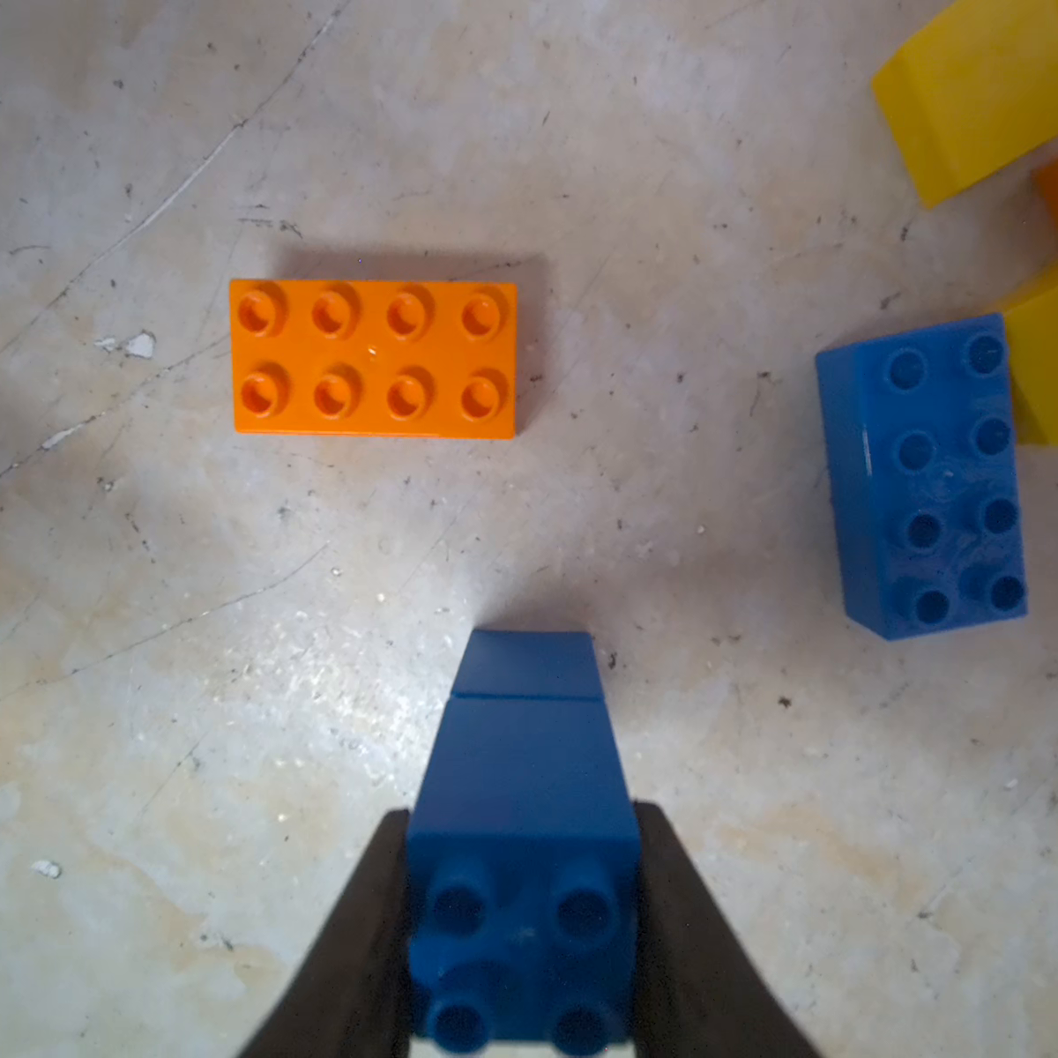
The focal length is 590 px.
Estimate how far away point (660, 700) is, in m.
0.16
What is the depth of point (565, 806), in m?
0.08
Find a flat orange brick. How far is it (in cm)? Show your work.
Position in the image: (373, 360)
Endpoints: (231, 359), (517, 361)
Size in the image = sqrt((517 - 231)^2 + (361 - 359)^2) = 286 px
Real size: about 6.5 cm
Depth = focal length * real size / size in the image = 590 * 6.5 / 286 = 13.4 cm
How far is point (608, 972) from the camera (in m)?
0.08
